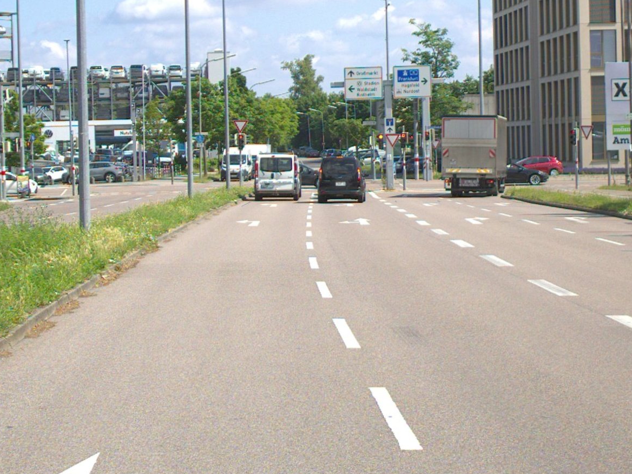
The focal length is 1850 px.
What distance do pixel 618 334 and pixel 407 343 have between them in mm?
2329

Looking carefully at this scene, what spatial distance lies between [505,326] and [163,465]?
9305 mm

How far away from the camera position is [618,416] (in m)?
11.9

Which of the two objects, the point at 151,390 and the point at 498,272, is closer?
the point at 151,390

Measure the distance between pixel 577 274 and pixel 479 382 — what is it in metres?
13.7

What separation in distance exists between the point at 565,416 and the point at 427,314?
319 inches

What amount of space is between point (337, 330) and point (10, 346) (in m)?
4.32

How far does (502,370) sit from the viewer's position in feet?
47.9

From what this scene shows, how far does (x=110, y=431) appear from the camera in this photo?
433 inches

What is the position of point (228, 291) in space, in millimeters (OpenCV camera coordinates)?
(-1116, 687, 23580)

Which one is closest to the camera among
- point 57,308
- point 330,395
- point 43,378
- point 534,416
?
point 534,416

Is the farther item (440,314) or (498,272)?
(498,272)

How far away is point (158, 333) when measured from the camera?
58.1 feet

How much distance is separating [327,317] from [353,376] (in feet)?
17.9

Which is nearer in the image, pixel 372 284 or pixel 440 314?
pixel 440 314

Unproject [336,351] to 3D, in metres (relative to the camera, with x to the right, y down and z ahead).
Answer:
(0.17, 0.98, 16.08)

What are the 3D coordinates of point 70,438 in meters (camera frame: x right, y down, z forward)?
(-1.43, 1.16, 10.80)

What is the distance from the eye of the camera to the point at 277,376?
14.0 meters

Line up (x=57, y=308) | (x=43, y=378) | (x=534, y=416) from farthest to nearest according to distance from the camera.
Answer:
1. (x=57, y=308)
2. (x=43, y=378)
3. (x=534, y=416)

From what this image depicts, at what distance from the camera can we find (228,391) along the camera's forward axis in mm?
13073

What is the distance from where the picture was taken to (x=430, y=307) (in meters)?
21.1

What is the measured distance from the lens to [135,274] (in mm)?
26451

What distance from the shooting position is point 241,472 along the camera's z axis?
9702mm
